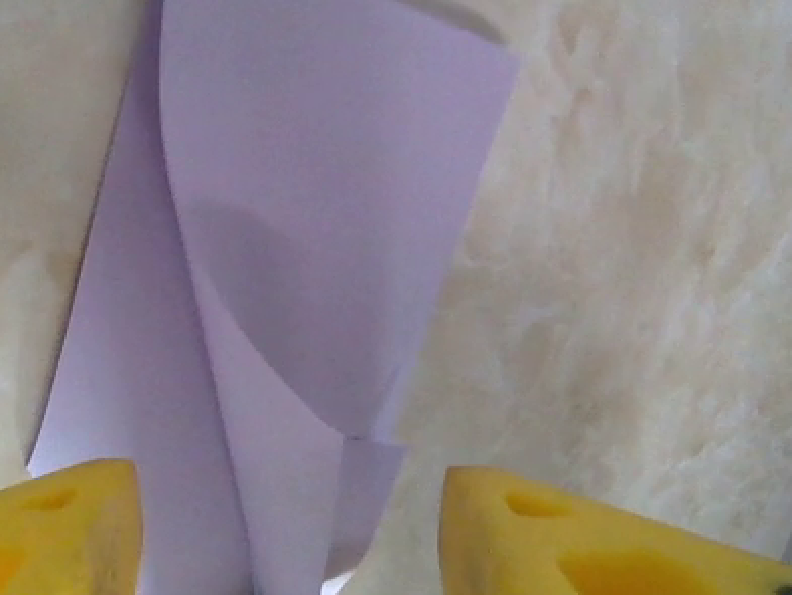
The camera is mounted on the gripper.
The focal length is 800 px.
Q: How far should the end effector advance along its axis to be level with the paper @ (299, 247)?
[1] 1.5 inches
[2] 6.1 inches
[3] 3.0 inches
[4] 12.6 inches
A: [3]
